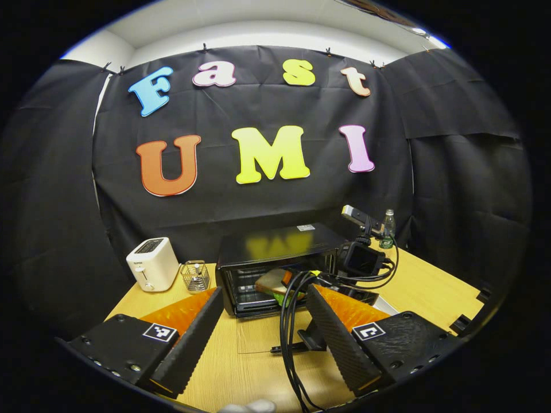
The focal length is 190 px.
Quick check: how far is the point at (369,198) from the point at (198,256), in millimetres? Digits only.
876
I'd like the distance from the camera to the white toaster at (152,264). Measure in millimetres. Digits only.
419
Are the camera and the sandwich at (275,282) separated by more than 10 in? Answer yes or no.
yes
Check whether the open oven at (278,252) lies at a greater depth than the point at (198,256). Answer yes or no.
no
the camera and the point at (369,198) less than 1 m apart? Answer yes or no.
yes
